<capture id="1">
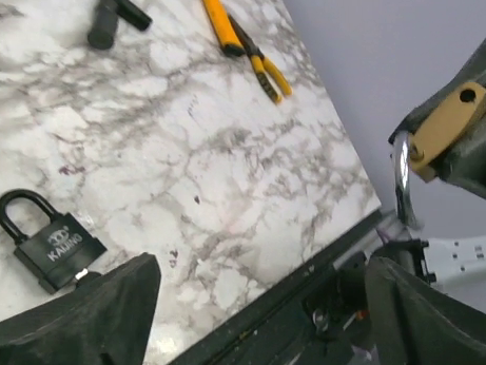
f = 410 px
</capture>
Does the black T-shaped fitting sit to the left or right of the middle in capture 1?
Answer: left
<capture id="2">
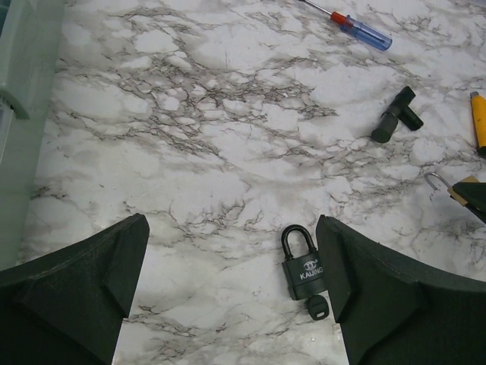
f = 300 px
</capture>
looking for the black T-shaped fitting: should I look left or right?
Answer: right
